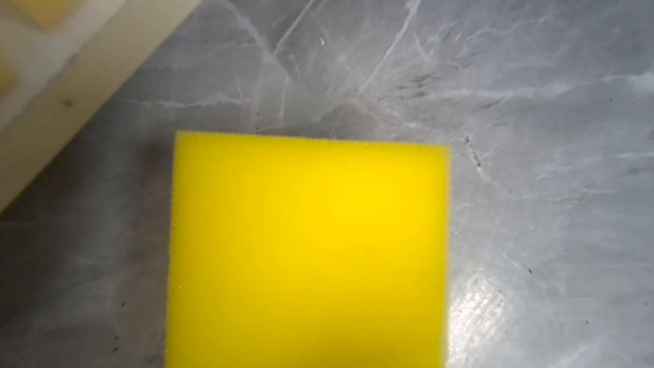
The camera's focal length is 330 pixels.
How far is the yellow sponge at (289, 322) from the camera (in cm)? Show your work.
True size ~ 6.7 cm
Opposite edges: (168, 318), (445, 328)
Size in pixels = sqrt((445 - 168)**2 + (328 - 318)**2) = 277 px
Distance = focal length * true size / size in pixels = 330 * 6.7 / 277 = 8.0 cm
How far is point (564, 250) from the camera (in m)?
0.13
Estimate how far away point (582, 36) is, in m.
0.14
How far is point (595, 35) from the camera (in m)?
0.14
